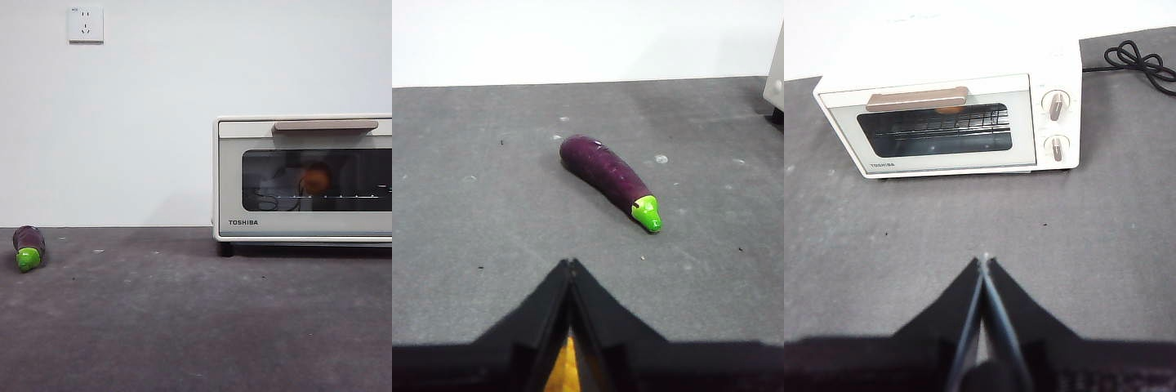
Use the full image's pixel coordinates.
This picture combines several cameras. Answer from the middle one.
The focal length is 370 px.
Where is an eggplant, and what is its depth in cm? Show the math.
Pixel: (612, 179)
Endpoints: (604, 195), (627, 165)
Size in pixels = sqrt((627 - 604)^2 + (195 - 165)^2) = 38 px
Physical size: about 4.0 cm
Distance from the camera = focal length * physical size / size in pixels = 370 * 4.0 / 38 = 38.9 cm
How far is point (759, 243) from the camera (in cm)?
32.6
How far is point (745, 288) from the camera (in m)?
0.283
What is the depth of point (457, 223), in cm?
35.4
